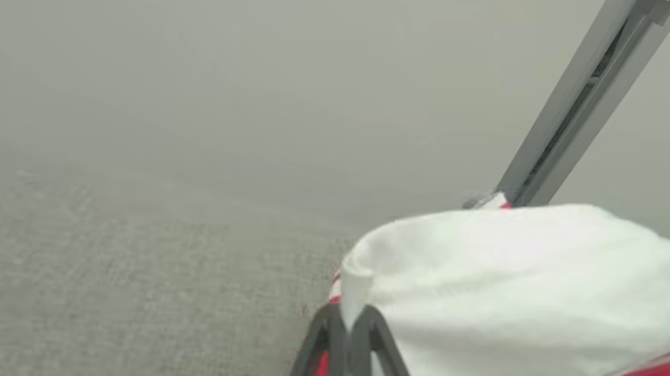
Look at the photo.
Question: depth of point (227, 199)
[inches]
Answer: Maybe 11.3 in.

Question: depth of point (539, 144)
[inches]
Answer: Maybe 22.7 in.

Question: depth of point (133, 372)
[inches]
Answer: Maybe 6.8 in.

Question: depth of point (194, 166)
[inches]
Answer: Maybe 24.5 in.

